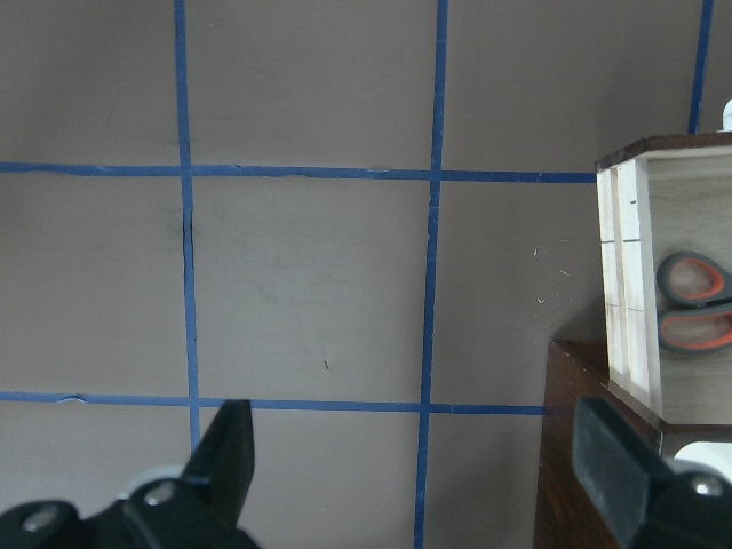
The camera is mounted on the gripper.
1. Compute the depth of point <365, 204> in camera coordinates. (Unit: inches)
20.2 inches.
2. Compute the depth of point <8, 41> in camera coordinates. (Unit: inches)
19.6 inches.
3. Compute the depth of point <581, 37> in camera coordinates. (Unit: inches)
19.4 inches.
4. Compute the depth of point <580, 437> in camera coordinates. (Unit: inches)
5.3 inches.
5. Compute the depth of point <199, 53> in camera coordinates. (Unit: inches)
19.5 inches.
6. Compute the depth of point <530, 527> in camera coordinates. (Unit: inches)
21.8 inches.
